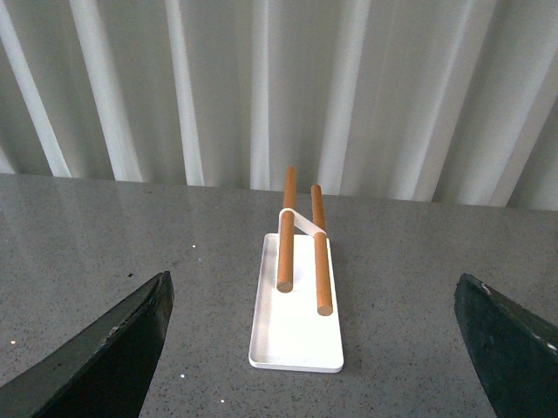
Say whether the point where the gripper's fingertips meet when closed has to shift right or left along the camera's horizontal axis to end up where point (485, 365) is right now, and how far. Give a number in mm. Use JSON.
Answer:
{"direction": "right", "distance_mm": 43}

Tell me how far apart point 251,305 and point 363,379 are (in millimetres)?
166

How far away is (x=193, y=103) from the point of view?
0.63 meters

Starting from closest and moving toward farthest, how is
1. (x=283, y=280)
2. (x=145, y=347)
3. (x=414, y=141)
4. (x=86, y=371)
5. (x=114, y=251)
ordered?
(x=86, y=371) → (x=145, y=347) → (x=283, y=280) → (x=114, y=251) → (x=414, y=141)

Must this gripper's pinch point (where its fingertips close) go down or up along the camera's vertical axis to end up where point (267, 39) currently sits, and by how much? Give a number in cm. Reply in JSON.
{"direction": "up", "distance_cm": 30.5}

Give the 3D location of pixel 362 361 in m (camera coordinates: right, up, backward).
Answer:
(0.096, -0.170, -0.399)

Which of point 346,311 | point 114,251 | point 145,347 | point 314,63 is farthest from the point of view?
point 314,63

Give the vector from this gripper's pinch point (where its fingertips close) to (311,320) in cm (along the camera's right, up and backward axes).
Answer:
(3.3, -11.5, -34.2)

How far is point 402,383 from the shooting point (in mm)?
378

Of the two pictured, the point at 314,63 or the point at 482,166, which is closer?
the point at 314,63

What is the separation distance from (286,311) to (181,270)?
0.17 metres

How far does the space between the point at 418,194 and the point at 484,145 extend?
153mm

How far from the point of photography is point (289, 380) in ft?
1.23

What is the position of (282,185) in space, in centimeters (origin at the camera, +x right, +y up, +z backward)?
(0.9, 6.2, -73.6)

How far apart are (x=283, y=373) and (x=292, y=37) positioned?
1.648 feet

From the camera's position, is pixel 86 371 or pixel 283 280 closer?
pixel 86 371

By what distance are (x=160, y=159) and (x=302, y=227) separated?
1.507ft

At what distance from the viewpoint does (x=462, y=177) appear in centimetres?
72.8

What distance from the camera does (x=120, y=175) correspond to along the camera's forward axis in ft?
2.46

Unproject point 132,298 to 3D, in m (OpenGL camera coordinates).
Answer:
(-0.036, -0.021, -0.084)

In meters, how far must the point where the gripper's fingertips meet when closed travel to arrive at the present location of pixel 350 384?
0.33

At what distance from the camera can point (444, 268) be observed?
55.2cm

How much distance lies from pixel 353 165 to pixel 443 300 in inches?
12.37

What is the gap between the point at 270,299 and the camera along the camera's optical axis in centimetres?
47.3

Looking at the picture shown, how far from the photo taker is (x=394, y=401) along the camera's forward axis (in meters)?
0.36

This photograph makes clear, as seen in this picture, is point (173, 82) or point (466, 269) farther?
point (173, 82)

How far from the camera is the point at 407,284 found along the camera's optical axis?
20.36 inches
